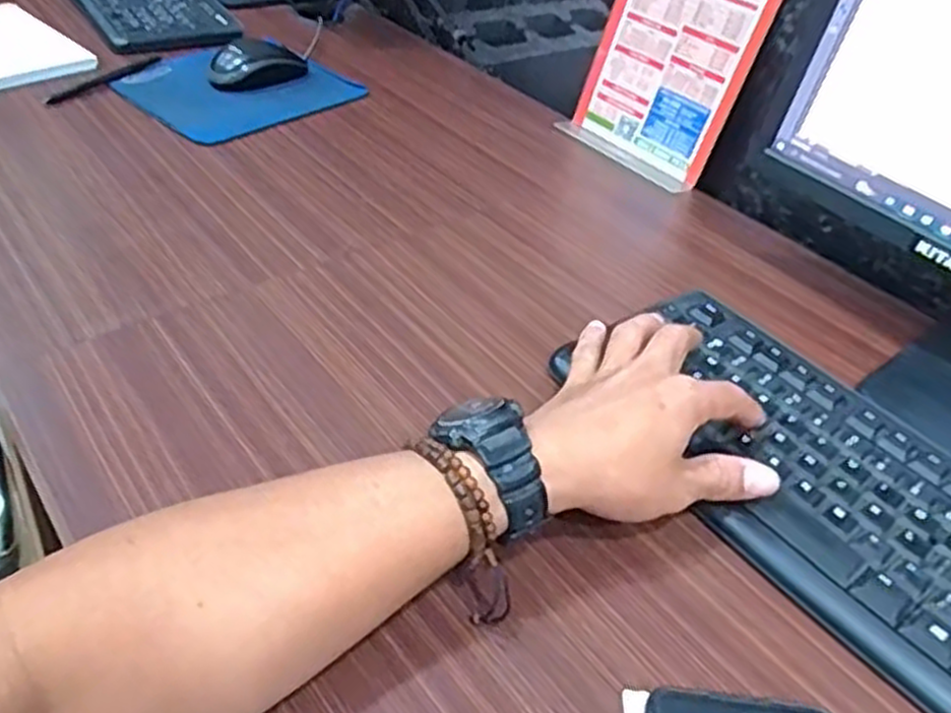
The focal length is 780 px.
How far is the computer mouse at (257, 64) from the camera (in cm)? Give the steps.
Edge pixels: (207, 73), (308, 62)
Actual span ~ 10.2 cm
Span in the image = sqrt((308 - 207)**2 + (73 - 62)**2) = 102 px
Distance = focal length * actual span / span in the image = 780 * 10.2 / 102 = 78.0 cm
